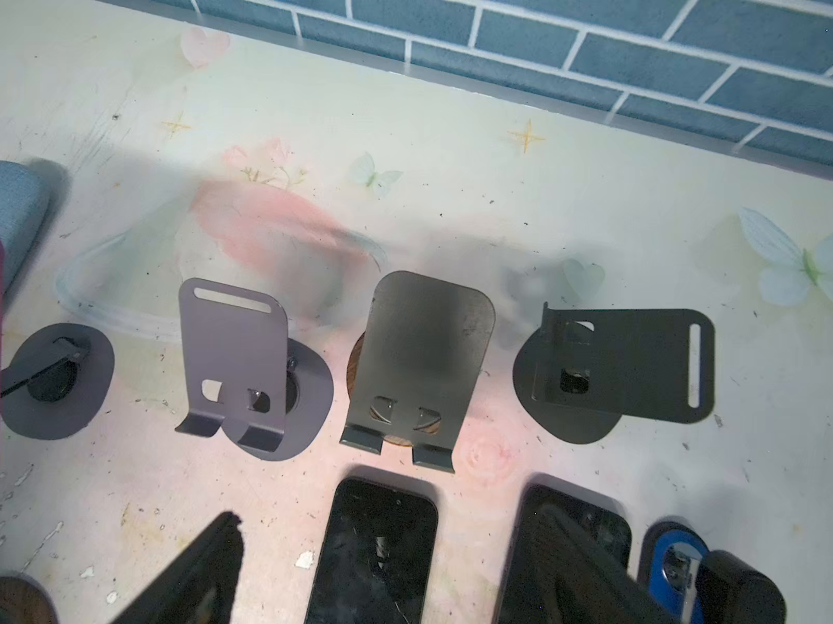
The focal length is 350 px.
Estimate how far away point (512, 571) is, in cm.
22.9
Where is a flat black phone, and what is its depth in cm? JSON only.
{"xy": [371, 551], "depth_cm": 23.4}
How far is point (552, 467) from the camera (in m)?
0.254
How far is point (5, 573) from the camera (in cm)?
23.7
